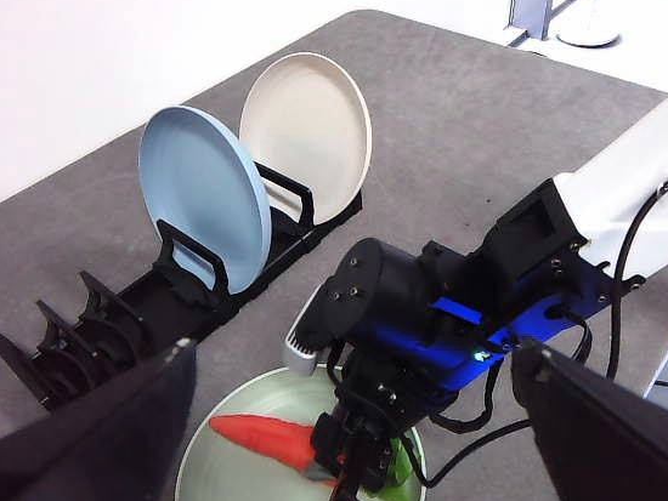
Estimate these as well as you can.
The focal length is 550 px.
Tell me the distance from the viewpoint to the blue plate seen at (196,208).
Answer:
About 62.3 cm.
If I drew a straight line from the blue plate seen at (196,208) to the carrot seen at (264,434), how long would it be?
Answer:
Estimated: 27.4 cm.
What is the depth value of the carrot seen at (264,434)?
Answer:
It's roughly 46.4 cm from the lens.
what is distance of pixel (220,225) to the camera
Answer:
Somewhere near 60.1 cm.
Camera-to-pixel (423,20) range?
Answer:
About 136.6 cm.
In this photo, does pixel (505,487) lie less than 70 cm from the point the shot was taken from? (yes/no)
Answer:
yes
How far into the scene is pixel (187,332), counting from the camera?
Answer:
57.8 cm or so.
